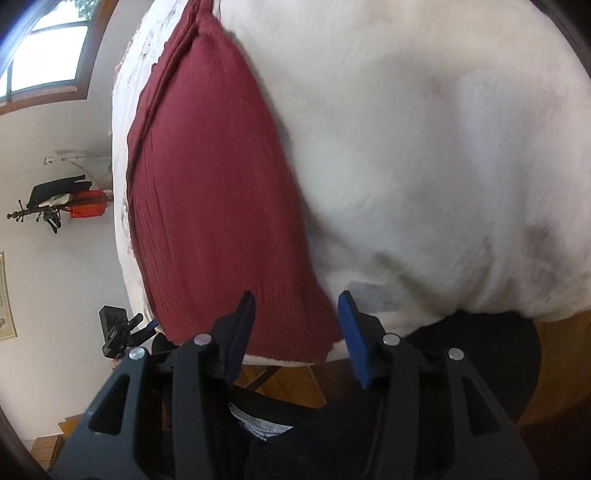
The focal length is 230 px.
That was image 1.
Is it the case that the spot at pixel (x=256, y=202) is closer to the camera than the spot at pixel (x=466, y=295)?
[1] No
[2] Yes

[1]

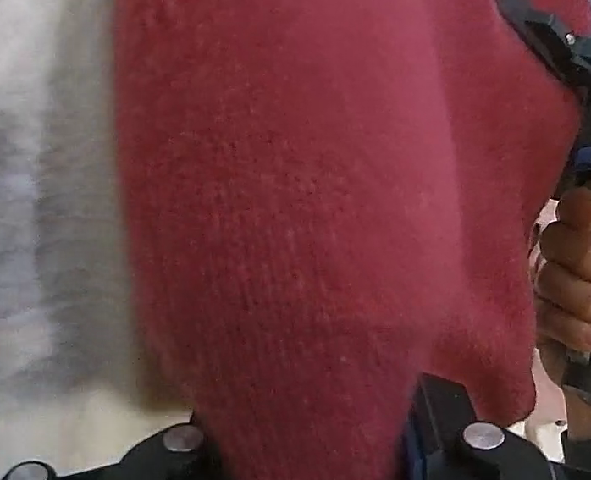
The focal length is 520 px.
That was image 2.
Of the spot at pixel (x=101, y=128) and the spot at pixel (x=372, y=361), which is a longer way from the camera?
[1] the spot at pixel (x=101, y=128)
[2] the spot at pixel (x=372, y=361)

[1]

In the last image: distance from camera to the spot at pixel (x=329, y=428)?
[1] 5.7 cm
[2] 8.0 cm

[2]

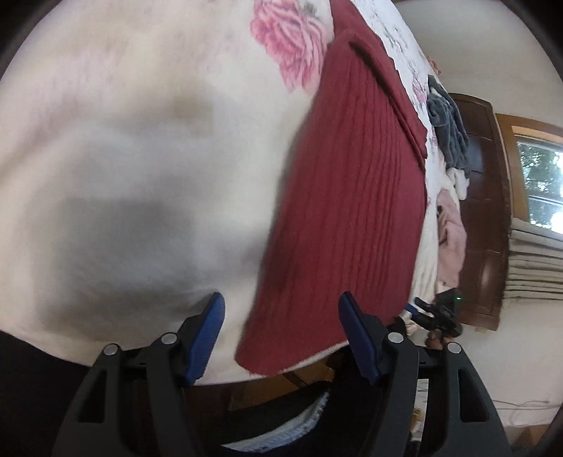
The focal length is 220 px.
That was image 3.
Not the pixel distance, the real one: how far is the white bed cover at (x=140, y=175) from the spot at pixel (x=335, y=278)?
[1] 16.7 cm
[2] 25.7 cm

[1]

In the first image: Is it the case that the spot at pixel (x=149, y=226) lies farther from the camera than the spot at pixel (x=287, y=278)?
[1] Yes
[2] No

[1]

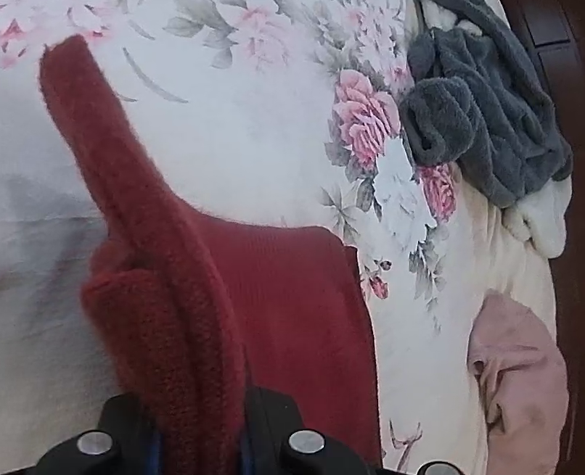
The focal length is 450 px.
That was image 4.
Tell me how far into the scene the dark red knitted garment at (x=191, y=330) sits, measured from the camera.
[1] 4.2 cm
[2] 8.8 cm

[2]

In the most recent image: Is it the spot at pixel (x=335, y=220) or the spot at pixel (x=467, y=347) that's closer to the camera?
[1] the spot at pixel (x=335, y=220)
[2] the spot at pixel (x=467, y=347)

[1]

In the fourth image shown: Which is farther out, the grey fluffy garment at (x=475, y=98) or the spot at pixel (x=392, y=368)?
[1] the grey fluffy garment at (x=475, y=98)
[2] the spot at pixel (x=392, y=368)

[1]

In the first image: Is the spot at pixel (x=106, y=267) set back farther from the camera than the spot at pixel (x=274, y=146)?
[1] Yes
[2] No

[1]

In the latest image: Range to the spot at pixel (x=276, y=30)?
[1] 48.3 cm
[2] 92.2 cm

[1]

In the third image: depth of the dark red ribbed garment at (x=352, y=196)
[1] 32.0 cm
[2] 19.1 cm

[2]

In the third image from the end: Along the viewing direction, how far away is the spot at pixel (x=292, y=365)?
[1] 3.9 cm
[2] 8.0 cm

[2]

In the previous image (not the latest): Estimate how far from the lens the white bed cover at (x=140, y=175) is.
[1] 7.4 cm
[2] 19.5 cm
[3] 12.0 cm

[1]

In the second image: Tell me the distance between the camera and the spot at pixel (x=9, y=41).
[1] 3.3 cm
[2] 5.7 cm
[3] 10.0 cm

[3]

